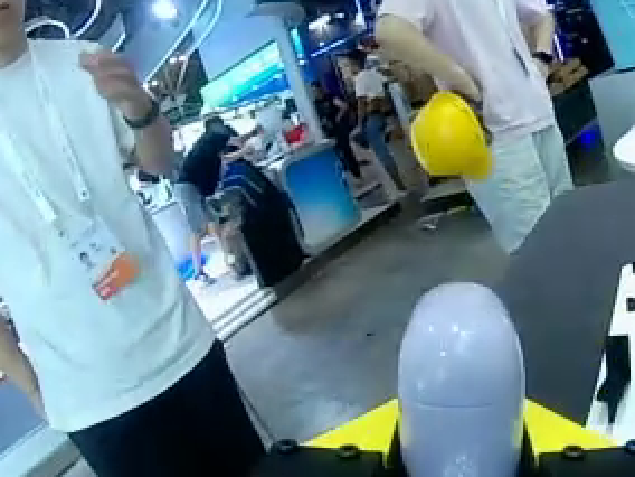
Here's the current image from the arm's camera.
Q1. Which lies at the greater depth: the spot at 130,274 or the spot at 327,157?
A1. Probably the spot at 327,157.

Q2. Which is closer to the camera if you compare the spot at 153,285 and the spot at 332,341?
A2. That would be the spot at 153,285.

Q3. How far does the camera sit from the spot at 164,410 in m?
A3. About 0.70 m from the camera.

